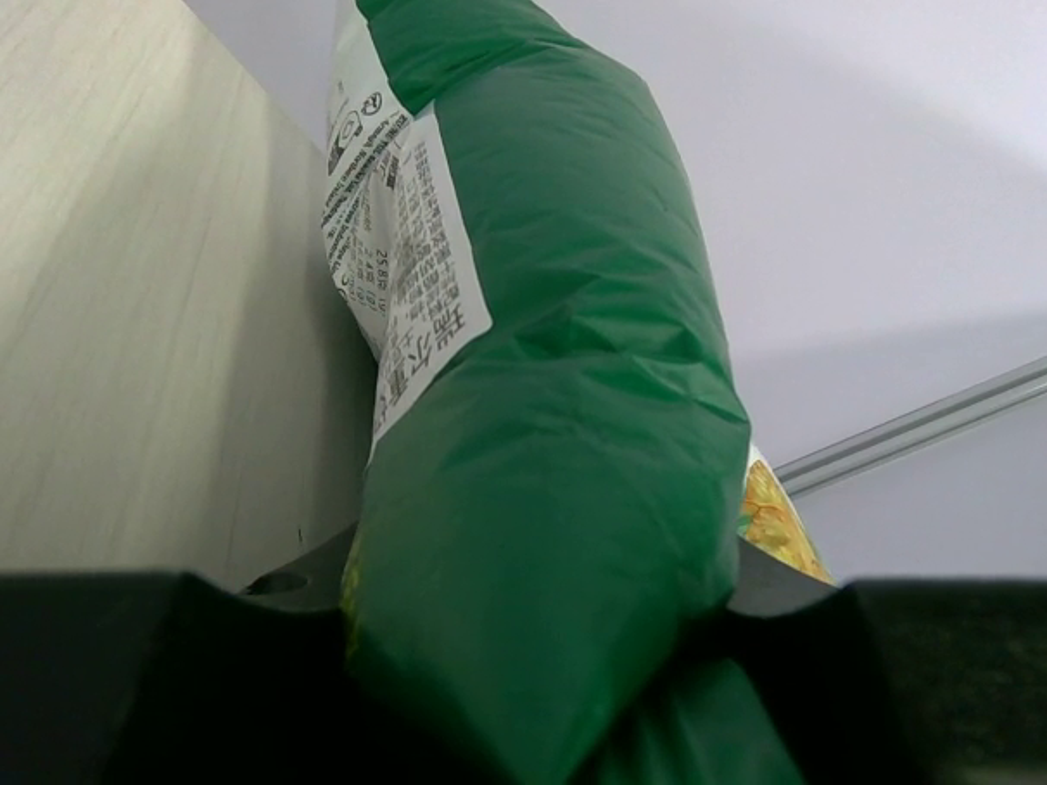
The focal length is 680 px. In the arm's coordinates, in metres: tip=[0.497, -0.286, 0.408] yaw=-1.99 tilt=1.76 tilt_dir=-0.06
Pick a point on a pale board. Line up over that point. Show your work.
Pale board: at (120, 301)
Going straight down, the gripper lands at: (357, 550)
Error right in the picture ≈ -0.074 m
Error up in the picture ≈ -0.006 m (measured in the arm's xy plane; from this camera angle, the point appears above the landing spot)
Picture right, in the arm's axes = (cos(yaw), sin(yaw)) = (cos(-1.99), sin(-1.99)) = (-0.407, -0.913)
Picture up, in the arm's axes = (-sin(yaw), cos(yaw)) = (0.913, -0.407)
Move = error right × picture right + error up × picture up = -0.074 × (-0.407, -0.913) + (-0.006) × (0.913, -0.407) = (0.025, 0.070) m
New position = tip + move = (0.497, -0.286) + (0.025, 0.070) = (0.522, -0.216) m
Length of the move = √(0.025² + 0.070²) = 0.074 m
Lined up to begin with (within 0.02 m)? 0.074 ≥ 0.02, so no
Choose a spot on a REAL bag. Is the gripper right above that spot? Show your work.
REAL bag: at (555, 424)
Going straight down, the gripper lands at: (357, 550)
Error right in the picture ≈ -0.041 m (measured in the arm's xy plane; from this camera angle, the point appears right of the landing spot)
Error up in the picture ≈ -0.063 m (measured in the arm's xy plane; from this camera angle, the point appears above the landing spot)
Picture right, in the arm's axes = (cos(yaw), sin(yaw)) = (cos(-1.99), sin(-1.99)) = (-0.407, -0.913)
Picture up, in the arm's axes = (-sin(yaw), cos(yaw)) = (0.913, -0.407)
Move = error right × picture right + error up × picture up = -0.041 × (-0.407, -0.913) + (-0.063) × (0.913, -0.407) = (-0.041, 0.063) m
New position = tip + move = (0.497, -0.286) + (-0.041, 0.063) = (0.456, -0.223) m
Length of the move = √((-0.041)² + 0.063²) = 0.075 m
Lined up (within 0.02 m)? 0.075 ≥ 0.02, so no
